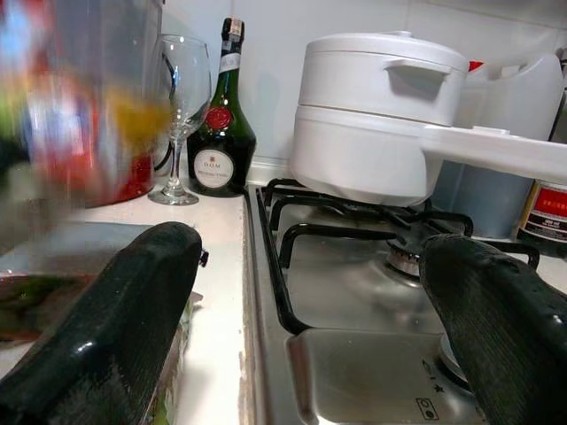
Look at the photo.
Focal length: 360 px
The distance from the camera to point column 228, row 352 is 19 centimetres.
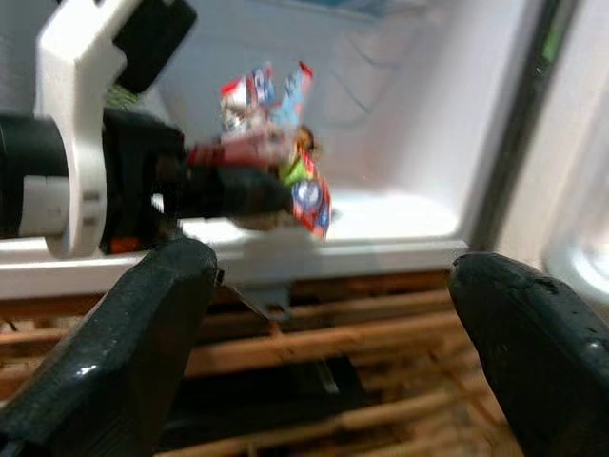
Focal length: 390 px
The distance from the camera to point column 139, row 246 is 16 centimetres.
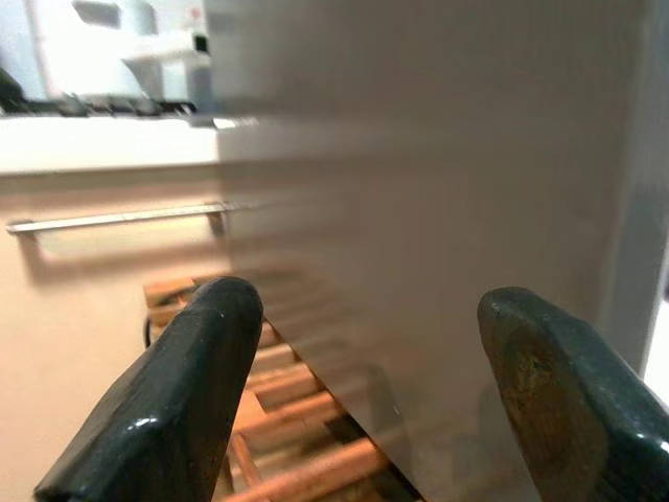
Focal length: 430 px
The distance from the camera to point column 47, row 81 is 65 centimetres.
